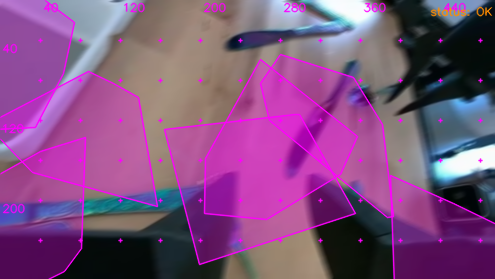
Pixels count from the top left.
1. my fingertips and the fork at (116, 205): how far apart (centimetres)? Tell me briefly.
About 11.7 cm.
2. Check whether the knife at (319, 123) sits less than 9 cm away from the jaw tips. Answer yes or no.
No.
